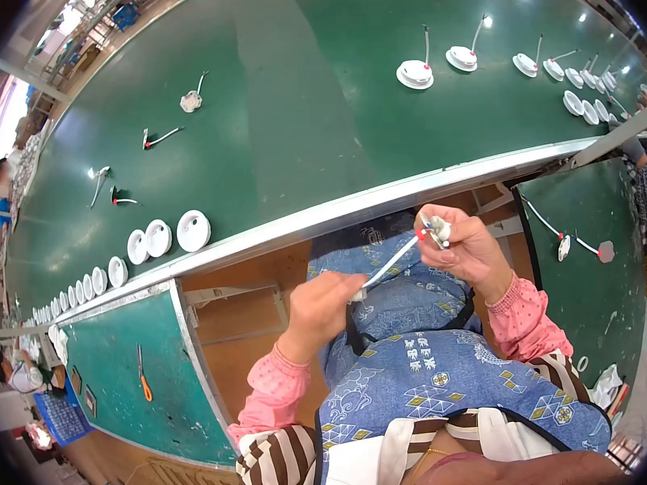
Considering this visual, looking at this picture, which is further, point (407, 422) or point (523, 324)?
point (523, 324)

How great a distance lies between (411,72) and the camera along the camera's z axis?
1.191 feet

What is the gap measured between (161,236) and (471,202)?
1.13 metres

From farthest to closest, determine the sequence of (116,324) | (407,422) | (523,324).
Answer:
(116,324) → (523,324) → (407,422)

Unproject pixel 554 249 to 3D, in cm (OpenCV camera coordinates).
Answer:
(44.8, 1.0, 32.6)

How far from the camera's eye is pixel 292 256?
3.680 ft

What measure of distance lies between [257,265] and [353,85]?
97.3 centimetres

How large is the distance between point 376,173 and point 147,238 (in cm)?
46.0

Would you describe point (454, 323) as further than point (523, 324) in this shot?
Yes

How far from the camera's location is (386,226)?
657 millimetres

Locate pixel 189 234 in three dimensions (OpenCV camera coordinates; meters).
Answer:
(-0.247, -0.015, 0.413)

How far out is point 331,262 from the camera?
1.893 ft

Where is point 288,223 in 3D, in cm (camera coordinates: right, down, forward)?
(-5.5, -2.9, 38.6)

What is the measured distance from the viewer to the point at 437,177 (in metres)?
0.36

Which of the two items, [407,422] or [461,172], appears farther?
[461,172]

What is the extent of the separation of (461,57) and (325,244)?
548 millimetres

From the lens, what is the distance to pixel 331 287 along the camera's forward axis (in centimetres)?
27.2

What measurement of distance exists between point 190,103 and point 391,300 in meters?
0.59

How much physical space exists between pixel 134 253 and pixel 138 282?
67 mm

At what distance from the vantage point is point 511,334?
0.26m

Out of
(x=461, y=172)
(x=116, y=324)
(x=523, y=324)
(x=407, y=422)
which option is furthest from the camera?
(x=116, y=324)

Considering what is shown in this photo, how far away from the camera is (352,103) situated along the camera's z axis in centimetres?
40.0

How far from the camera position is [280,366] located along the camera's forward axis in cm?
30.4
